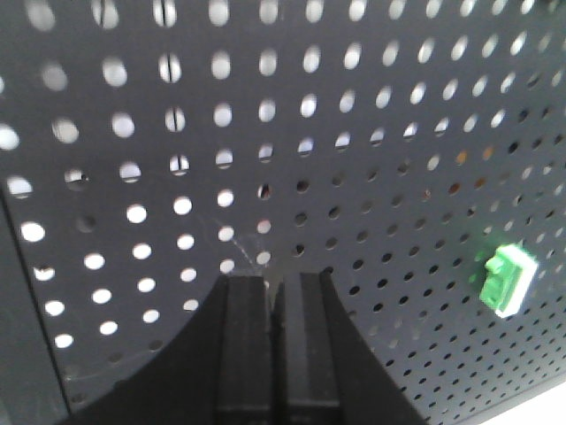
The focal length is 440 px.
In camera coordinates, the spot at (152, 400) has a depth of 64 mm.
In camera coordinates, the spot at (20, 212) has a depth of 144 mm.
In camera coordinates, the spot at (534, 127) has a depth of 217 mm.
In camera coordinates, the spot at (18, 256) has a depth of 150 mm.
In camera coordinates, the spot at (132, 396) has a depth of 65 mm.
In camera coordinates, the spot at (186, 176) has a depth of 159 mm.
